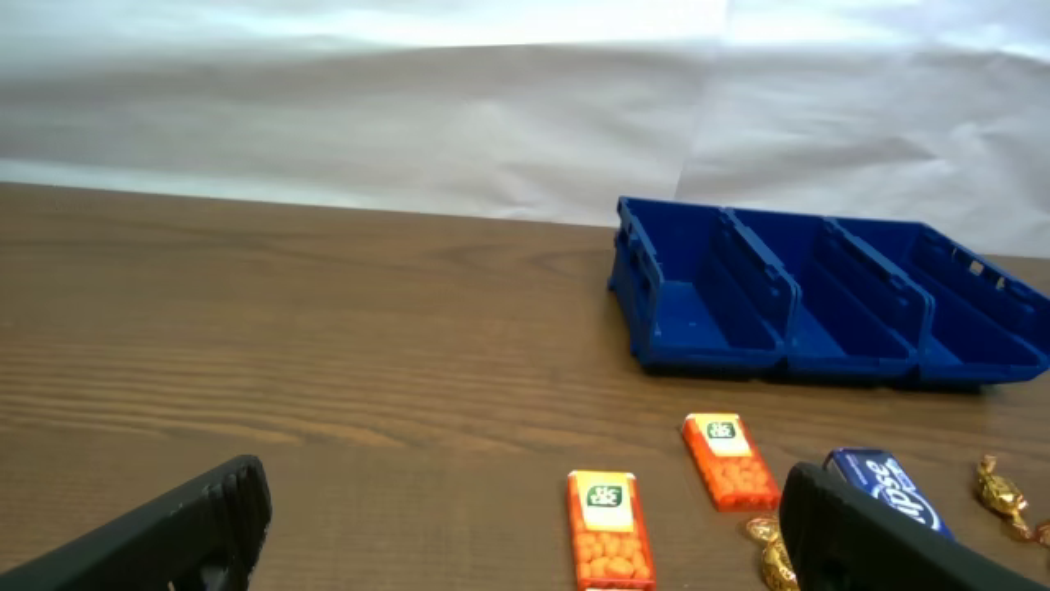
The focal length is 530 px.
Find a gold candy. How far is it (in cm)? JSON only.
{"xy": [763, 526], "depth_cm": 29.0}
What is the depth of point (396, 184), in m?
0.608
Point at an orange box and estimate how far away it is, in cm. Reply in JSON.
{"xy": [611, 539], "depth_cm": 26.8}
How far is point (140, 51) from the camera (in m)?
0.539
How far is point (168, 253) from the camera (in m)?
0.492
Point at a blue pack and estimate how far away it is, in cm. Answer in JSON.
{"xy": [870, 468], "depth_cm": 30.6}
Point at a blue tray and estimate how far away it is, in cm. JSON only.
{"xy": [763, 293], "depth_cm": 39.5}
